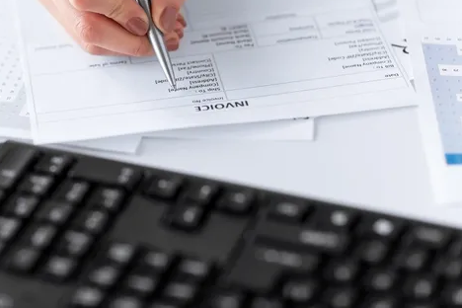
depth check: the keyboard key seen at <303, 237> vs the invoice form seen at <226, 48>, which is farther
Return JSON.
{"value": "invoice form"}
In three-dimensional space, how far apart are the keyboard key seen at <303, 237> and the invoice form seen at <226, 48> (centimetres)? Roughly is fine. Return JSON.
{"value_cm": 18}
